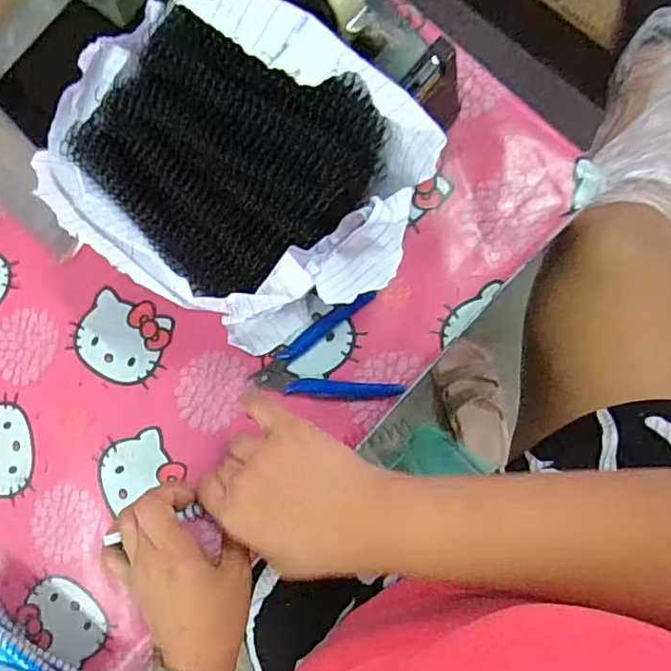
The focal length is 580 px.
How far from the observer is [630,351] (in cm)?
47.4

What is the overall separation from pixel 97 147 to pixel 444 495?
335 mm

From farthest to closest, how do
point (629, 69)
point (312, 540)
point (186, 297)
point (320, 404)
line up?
1. point (629, 69)
2. point (320, 404)
3. point (186, 297)
4. point (312, 540)

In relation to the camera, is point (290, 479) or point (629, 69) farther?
point (629, 69)

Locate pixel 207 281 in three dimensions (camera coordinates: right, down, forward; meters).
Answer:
(-0.092, -0.037, 0.417)

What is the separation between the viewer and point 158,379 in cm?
48.3

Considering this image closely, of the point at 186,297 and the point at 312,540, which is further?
the point at 186,297

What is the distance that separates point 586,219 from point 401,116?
245 mm

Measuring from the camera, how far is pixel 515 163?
1.570 feet

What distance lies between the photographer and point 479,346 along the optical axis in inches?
43.47

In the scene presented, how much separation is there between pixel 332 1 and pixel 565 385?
325 mm

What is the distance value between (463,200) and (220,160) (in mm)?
189

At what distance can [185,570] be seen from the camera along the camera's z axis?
0.34 meters

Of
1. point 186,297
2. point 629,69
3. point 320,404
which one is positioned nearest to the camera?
point 186,297

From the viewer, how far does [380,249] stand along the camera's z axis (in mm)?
432

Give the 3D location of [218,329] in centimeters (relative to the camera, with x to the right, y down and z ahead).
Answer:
(-9.8, -0.3, 48.5)

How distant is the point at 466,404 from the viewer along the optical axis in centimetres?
111.4

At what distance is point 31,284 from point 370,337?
0.30 metres

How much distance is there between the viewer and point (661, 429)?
0.45 m

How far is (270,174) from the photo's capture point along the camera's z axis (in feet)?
1.36

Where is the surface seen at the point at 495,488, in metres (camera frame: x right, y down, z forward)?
(0.084, 0.083, 0.311)

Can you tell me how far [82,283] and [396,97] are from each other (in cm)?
29.7
